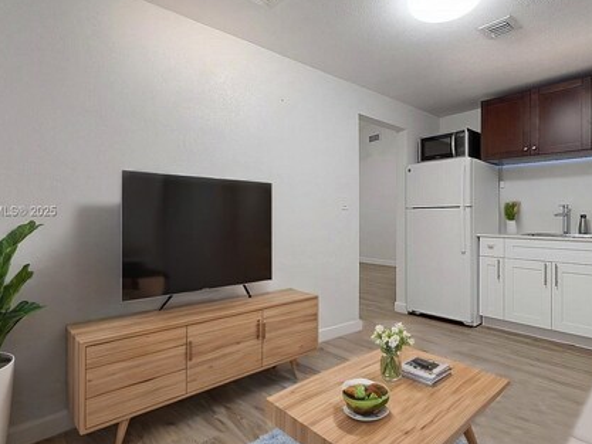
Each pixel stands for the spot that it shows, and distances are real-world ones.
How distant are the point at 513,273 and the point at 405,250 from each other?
1.24 m

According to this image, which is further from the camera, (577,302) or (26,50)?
(577,302)

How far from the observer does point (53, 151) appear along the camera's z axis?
2.15 m

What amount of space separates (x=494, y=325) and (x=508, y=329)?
15 centimetres

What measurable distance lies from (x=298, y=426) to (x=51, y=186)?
1828 millimetres

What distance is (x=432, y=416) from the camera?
4.47 ft

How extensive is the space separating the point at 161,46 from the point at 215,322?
1.83 metres

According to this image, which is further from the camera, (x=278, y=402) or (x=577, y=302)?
(x=577, y=302)

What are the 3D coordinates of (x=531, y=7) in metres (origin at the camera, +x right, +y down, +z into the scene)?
(1.53, -1.39, 2.15)

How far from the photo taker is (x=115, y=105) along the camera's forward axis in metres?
2.33

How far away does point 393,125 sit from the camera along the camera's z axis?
4084mm

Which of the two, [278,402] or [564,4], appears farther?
[564,4]

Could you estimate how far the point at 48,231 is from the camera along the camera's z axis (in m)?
2.14

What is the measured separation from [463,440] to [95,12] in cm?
316

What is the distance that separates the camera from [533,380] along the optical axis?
2467 mm

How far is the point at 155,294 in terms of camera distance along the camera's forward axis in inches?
88.9

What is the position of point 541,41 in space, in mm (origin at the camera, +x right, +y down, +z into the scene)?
(1899, -1392, 2563)

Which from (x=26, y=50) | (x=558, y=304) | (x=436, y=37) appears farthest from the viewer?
(x=558, y=304)

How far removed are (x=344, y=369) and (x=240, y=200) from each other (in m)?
1.38

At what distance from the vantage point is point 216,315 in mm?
2279

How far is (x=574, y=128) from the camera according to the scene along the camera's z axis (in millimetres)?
3104

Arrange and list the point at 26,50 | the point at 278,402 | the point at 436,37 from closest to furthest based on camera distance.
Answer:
the point at 278,402 → the point at 26,50 → the point at 436,37

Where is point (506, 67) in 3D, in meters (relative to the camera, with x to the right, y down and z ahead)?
(1.90, -1.39, 3.03)
